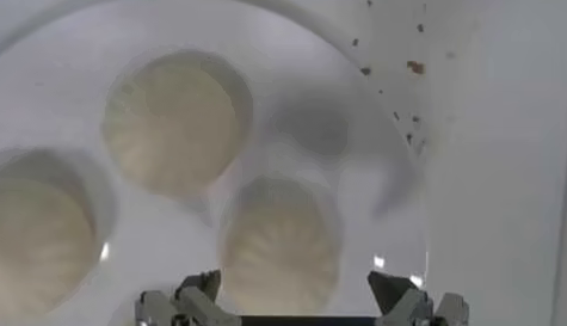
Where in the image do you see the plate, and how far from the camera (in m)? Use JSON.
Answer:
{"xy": [34, 97], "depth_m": 0.228}

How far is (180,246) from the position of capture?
25.8 centimetres

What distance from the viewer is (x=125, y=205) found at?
250 mm

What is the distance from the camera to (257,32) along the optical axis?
0.26m

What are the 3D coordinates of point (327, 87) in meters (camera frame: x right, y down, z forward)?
(0.030, -0.050, 0.271)

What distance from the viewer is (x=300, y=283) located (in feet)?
0.90

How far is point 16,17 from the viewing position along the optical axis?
0.24 m

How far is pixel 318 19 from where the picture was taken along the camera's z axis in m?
0.29

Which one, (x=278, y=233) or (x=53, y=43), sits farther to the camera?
(x=278, y=233)

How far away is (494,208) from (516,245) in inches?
1.44

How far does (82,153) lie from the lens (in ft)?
0.79

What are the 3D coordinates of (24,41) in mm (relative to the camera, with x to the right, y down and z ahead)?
(-143, -67, 220)

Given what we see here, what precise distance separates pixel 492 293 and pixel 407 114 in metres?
0.16

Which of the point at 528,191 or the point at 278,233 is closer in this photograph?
the point at 278,233

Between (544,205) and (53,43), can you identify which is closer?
(53,43)

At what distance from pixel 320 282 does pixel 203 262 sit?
84mm

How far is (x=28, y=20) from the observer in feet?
0.81

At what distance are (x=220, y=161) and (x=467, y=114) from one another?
0.20 metres
